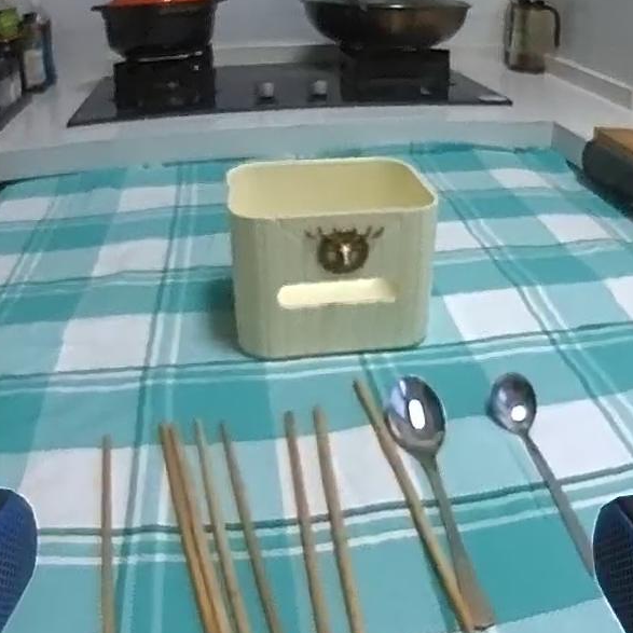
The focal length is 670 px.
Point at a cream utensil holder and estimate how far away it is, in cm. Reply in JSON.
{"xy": [331, 241], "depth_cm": 48.5}
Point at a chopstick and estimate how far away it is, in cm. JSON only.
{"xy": [326, 464], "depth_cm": 42.5}
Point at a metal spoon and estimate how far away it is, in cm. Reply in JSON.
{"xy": [415, 411], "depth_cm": 44.7}
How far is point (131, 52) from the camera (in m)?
1.10
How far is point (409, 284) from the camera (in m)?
0.52
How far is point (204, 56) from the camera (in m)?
1.15
